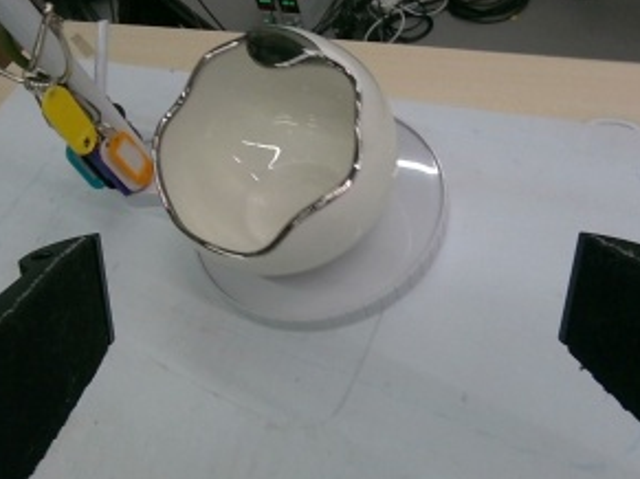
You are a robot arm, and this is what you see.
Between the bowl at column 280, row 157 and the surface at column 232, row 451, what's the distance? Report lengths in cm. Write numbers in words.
eighteen centimetres

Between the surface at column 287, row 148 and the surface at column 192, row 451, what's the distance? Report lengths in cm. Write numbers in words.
nineteen centimetres

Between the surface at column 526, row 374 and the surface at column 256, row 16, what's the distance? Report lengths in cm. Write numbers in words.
one hundred sixty-eight centimetres

